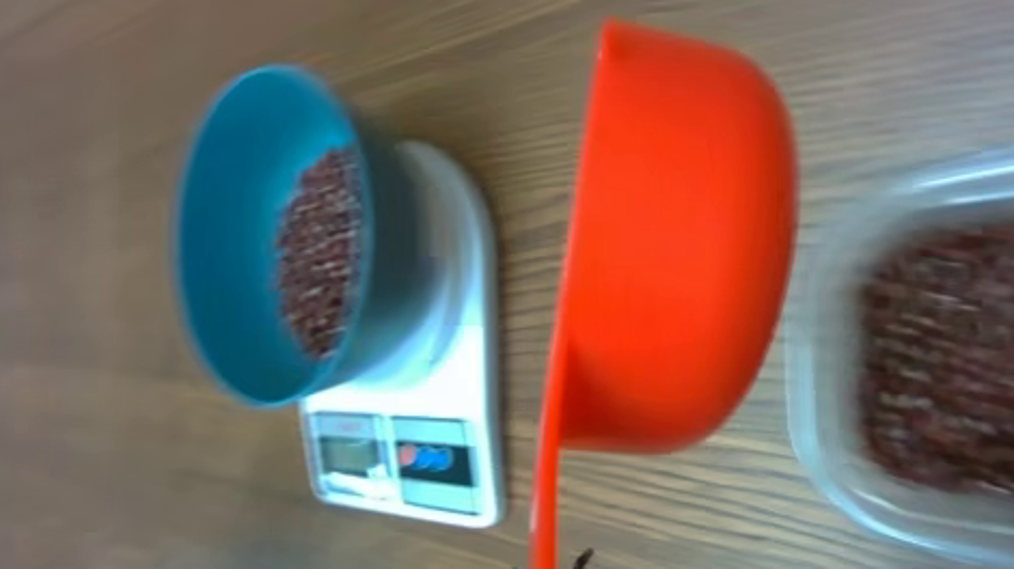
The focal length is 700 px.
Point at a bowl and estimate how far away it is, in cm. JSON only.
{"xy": [277, 121], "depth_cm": 38.0}
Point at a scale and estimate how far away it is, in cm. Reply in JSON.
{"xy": [402, 425], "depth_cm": 41.0}
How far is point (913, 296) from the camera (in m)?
0.243
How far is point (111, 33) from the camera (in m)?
0.648
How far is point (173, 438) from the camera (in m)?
0.605
